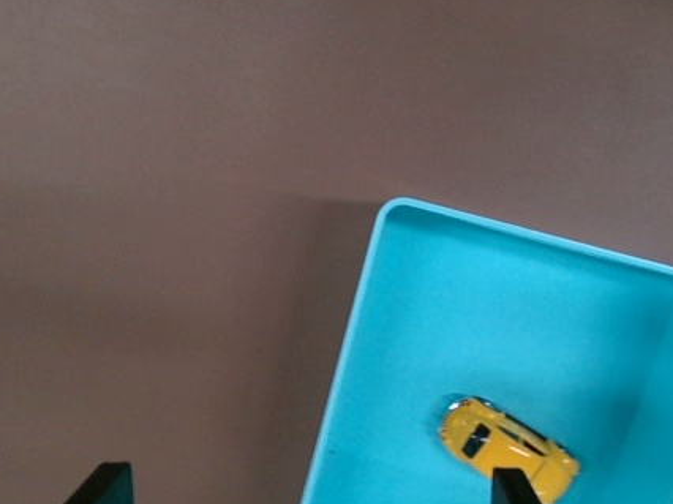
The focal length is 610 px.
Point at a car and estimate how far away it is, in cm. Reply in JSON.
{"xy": [511, 447], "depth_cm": 44.1}
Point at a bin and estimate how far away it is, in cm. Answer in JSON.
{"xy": [368, 397], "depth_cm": 47.1}
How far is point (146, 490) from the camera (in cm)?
48.8
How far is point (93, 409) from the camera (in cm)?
47.8
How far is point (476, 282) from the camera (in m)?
0.454
